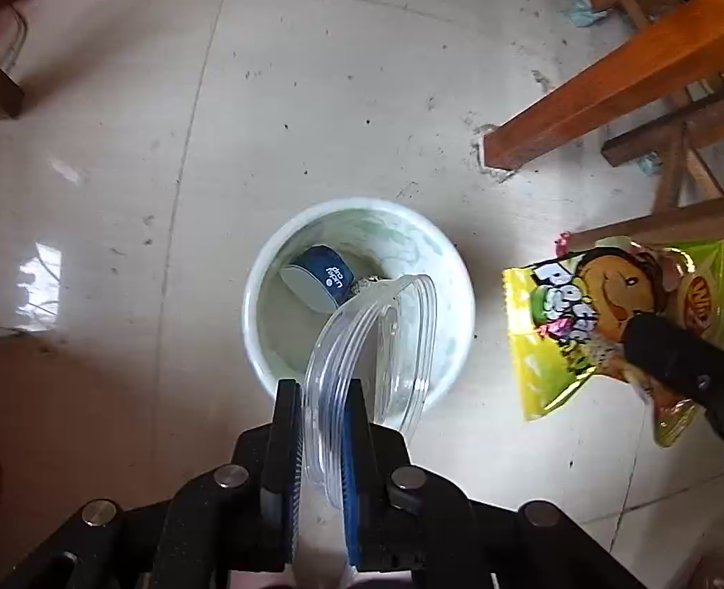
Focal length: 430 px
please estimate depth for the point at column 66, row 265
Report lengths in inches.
16.1 inches
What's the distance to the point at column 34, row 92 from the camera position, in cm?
39.5 centimeters
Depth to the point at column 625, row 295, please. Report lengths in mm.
136 millimeters
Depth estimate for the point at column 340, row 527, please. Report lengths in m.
0.480 meters
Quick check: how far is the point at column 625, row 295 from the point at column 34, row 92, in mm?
636 millimeters
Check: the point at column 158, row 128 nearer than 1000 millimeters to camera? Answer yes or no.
yes
